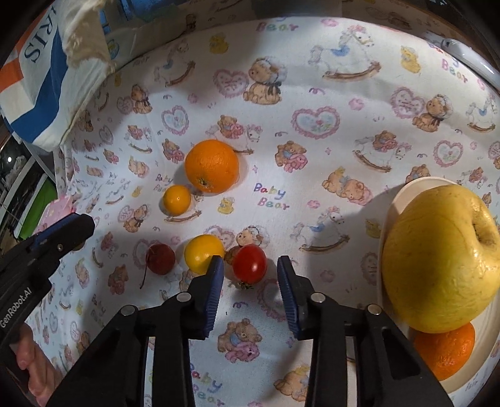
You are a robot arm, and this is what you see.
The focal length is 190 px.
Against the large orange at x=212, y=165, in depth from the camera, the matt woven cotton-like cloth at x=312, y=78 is closer.
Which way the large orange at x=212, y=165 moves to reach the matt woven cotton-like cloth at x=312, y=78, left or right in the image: right.
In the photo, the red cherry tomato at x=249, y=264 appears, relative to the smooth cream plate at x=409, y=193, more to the left.
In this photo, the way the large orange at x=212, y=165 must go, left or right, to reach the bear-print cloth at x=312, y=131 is right.
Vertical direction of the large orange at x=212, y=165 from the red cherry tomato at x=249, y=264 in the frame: up
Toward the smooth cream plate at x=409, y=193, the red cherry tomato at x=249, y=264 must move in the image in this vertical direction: up.
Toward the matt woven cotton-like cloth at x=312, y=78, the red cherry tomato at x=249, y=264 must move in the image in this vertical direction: up.
